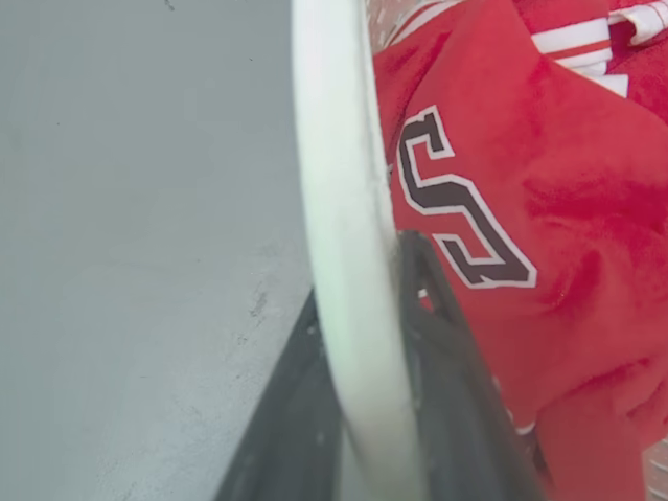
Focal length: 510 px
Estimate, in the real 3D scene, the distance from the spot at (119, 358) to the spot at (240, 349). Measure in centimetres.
10 centimetres
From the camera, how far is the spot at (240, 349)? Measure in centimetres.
43 centimetres
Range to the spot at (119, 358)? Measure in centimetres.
44 centimetres
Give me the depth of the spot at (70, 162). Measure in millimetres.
453 millimetres
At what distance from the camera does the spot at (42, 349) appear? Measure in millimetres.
439 millimetres
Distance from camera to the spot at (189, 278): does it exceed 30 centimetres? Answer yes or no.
yes
